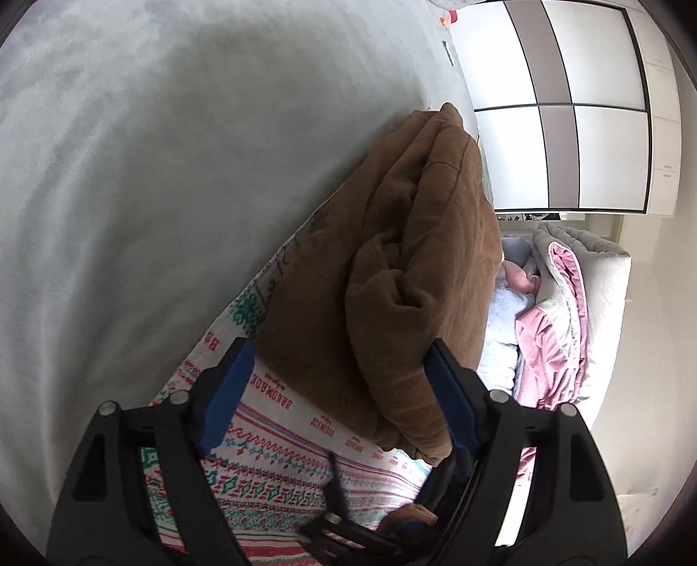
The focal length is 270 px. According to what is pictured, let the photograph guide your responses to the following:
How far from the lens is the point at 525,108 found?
49.79 inches

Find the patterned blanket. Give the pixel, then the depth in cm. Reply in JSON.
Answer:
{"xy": [269, 457], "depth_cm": 12.9}

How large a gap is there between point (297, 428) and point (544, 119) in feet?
7.03

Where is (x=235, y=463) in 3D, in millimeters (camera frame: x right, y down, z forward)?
(-58, 96, 110)

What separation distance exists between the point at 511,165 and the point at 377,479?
2.12m

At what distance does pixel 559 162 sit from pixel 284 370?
2.22 m

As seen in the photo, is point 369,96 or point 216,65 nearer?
point 216,65

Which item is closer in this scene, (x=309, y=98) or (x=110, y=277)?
(x=110, y=277)

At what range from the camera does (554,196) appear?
5.210 ft

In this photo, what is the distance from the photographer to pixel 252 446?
0.12m

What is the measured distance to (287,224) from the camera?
13.8 centimetres

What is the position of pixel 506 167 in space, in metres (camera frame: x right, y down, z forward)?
(1.205, -0.861, 1.652)

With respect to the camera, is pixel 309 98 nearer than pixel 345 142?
Yes

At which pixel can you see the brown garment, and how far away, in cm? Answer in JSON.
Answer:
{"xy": [405, 277], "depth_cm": 13.3}

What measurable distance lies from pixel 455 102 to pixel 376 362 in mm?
715

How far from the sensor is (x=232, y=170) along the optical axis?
10.5 cm

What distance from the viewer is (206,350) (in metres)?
0.10

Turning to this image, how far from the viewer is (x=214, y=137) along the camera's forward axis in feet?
0.31

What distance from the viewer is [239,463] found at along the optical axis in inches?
4.39
